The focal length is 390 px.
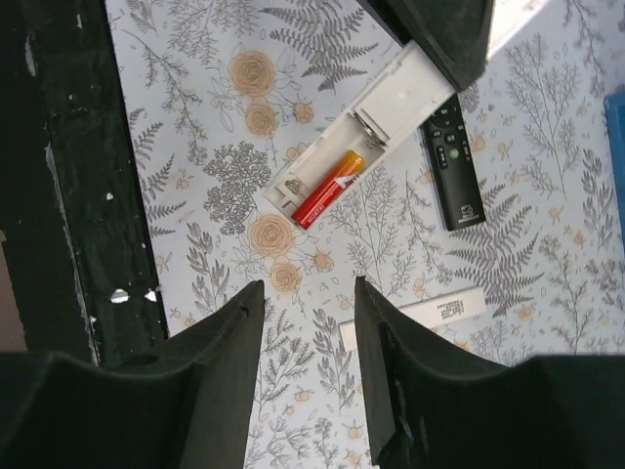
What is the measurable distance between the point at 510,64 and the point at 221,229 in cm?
32.2

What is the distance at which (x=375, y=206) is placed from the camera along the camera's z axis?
0.37 metres

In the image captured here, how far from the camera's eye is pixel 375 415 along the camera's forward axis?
3.84 inches

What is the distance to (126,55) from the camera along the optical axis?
329mm

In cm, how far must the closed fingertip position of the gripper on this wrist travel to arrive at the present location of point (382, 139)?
7.7

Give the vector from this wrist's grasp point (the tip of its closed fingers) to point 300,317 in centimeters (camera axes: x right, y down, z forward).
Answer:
(-1.1, 5.6, 22.0)

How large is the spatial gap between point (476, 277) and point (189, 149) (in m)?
0.30

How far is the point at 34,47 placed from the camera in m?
0.32

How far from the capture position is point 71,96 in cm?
32.9

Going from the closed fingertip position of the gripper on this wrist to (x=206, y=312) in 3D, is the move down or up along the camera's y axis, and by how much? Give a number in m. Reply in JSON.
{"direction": "down", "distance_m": 0.049}

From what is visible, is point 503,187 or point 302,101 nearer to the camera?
point 302,101

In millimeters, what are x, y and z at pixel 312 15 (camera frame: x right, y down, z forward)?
(0, -203, 345)

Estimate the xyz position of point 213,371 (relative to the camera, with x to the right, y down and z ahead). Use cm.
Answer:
(-1.9, 2.5, 7.2)

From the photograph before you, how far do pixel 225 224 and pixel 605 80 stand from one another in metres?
0.41

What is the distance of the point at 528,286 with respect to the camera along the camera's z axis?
1.302 ft

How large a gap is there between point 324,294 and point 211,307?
0.11m

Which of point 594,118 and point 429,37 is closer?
point 429,37

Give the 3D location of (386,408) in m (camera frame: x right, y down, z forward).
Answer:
(0.015, 0.036, 0.081)

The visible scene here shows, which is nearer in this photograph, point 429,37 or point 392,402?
point 392,402

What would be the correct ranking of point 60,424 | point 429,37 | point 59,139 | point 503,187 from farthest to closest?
point 503,187
point 59,139
point 429,37
point 60,424

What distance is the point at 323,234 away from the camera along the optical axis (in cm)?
36.5

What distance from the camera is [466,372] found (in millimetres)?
40

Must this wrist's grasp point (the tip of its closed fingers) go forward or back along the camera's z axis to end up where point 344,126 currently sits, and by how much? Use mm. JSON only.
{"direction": "forward", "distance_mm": 28}

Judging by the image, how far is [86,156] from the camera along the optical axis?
1.099 feet

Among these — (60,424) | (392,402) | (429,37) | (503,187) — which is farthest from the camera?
(503,187)

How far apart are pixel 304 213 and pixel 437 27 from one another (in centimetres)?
9.4

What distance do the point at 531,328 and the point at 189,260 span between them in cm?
35.6
